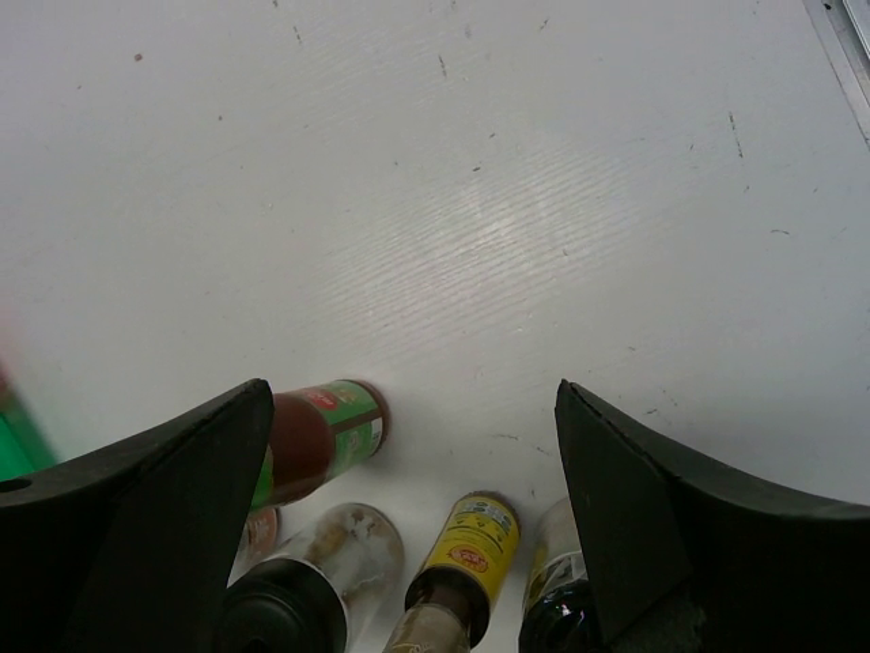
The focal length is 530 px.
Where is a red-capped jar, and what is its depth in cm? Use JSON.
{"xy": [331, 425], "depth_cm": 26.2}
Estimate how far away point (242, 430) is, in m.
0.125
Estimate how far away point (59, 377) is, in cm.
40.3
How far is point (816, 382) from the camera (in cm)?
27.8
